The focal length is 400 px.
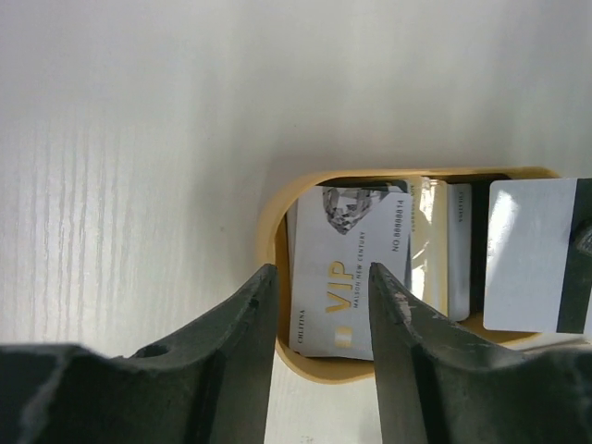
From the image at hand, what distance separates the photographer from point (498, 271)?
18.7 centimetres

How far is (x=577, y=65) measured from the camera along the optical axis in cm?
25.9

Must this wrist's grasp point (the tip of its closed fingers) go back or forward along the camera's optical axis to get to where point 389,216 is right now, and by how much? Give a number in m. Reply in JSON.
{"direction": "forward", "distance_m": 0.036}

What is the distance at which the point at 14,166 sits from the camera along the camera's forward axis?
0.179 metres

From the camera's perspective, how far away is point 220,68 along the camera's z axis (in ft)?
0.645

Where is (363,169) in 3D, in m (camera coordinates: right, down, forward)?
(0.039, -0.029, 0.224)

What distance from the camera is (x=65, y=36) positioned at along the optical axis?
0.178 metres

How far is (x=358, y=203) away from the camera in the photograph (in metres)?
0.185

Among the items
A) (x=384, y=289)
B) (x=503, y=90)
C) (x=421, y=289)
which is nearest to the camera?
(x=384, y=289)

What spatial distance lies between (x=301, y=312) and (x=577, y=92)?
0.245 meters

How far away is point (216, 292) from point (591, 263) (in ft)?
0.598

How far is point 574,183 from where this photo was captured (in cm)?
16.4

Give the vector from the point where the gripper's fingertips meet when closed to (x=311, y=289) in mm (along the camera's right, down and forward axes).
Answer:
(-3, 13, 45)

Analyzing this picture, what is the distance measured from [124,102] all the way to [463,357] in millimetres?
179

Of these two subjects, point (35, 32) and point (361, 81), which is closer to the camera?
point (35, 32)

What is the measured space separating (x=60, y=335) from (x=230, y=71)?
5.80 inches

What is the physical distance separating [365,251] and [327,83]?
9.2 centimetres

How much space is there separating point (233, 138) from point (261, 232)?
49 millimetres

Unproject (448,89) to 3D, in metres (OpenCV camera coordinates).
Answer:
(0.092, -0.080, 0.233)

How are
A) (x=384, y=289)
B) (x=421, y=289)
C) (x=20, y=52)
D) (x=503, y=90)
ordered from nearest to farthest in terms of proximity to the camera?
(x=384, y=289) → (x=20, y=52) → (x=421, y=289) → (x=503, y=90)

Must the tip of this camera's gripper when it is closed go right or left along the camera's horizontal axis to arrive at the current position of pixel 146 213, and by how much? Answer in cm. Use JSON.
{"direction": "left", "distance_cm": 8.1}

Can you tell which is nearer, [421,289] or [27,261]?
[27,261]

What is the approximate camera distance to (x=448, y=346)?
2.85 inches

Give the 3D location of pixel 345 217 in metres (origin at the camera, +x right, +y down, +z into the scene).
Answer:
(0.024, -0.002, 0.187)

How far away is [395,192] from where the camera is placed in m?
0.182

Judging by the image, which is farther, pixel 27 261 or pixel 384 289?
pixel 27 261

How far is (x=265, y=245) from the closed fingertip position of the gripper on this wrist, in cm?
5.1
